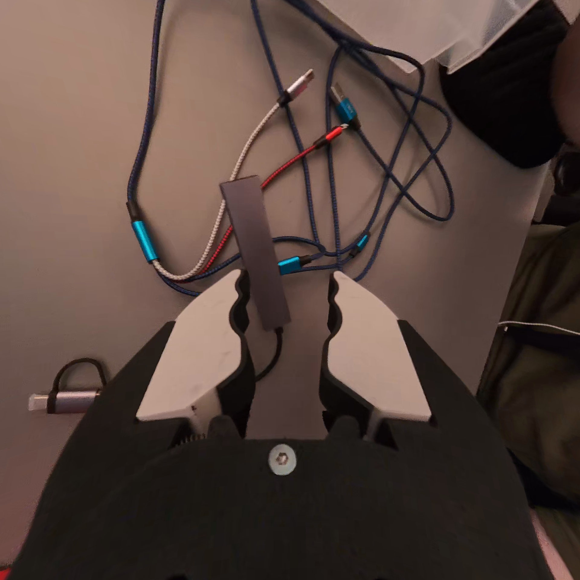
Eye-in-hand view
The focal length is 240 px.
In this picture, how far from the camera is the spot at pixel (53, 292)? -> 6.0 in
Please verify whether the lens is less than 5 in from the spot at pixel (318, 210). -> no
Length of the straight line joining the spot at pixel (136, 43) and the spot at pixel (318, 210)? -> 6.0 in
Of the spot at pixel (136, 43) and the spot at pixel (469, 119), which is a longer way from the camera? -> the spot at pixel (469, 119)
What depth would a depth sensor at the camera report for the spot at pixel (346, 227)? -> 8.4 in
Which one is closer up, the spot at pixel (439, 401) or the spot at pixel (418, 204)? -> the spot at pixel (439, 401)
Please give distance of the spot at pixel (53, 292) from the spot at pixel (439, 401). -> 8.3 in
